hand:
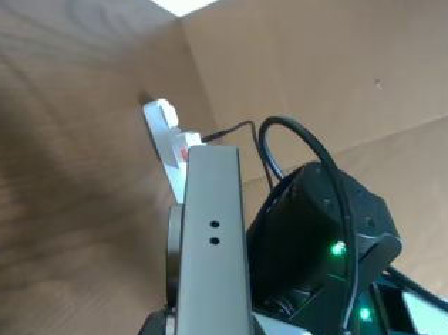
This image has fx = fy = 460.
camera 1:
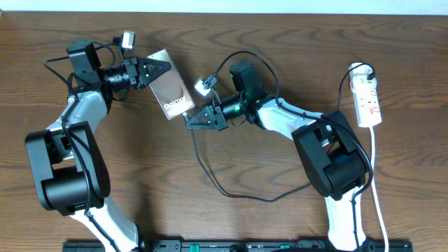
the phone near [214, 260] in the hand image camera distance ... 9cm.
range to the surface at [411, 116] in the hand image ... 100cm.
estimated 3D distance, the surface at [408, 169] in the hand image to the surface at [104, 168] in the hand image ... 74cm.
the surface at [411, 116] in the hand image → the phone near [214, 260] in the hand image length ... 100cm.
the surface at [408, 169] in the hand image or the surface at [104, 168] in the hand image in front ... The surface at [104, 168] in the hand image.
